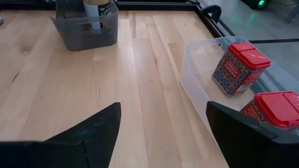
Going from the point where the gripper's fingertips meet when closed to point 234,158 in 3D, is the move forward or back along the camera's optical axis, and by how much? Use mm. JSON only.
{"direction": "back", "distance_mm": 31}

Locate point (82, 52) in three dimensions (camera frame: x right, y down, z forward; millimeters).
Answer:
(-160, -75, 361)

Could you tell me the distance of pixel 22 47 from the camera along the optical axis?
35.7 centimetres

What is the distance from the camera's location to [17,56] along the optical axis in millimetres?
339

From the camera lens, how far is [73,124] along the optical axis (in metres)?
0.247

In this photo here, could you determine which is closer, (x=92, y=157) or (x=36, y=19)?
(x=92, y=157)

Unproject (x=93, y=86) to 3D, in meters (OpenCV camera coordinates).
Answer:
(-0.111, 0.005, 0.299)

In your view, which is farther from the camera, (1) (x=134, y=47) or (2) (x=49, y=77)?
(1) (x=134, y=47)

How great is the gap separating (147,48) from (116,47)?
77mm

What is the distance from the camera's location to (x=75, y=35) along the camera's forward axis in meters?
0.329

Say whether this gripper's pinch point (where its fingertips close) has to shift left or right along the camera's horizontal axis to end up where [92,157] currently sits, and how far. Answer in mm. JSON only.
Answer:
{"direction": "left", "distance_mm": 36}

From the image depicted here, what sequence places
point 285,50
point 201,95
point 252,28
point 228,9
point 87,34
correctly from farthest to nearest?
point 228,9 > point 252,28 > point 285,50 > point 87,34 > point 201,95

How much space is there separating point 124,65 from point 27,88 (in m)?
0.187

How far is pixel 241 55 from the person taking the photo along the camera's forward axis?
0.260 meters

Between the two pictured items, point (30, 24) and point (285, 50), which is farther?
point (285, 50)

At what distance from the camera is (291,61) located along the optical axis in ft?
5.807

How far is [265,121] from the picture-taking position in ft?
0.629

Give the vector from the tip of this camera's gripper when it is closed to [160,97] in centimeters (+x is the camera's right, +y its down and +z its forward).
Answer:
(1.0, 0.7, 18.4)

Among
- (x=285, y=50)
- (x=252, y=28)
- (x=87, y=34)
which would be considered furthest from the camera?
(x=252, y=28)

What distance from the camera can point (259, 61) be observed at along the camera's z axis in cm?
24.9

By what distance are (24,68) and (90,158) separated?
350mm

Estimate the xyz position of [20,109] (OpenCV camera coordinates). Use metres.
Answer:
(-0.219, 0.043, 0.257)

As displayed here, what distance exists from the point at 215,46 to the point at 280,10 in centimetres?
328.5

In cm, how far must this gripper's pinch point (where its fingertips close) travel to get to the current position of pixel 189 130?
16.6

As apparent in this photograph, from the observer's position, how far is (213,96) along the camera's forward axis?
0.999 feet

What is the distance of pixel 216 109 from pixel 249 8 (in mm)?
3381

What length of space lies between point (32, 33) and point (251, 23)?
278.6cm
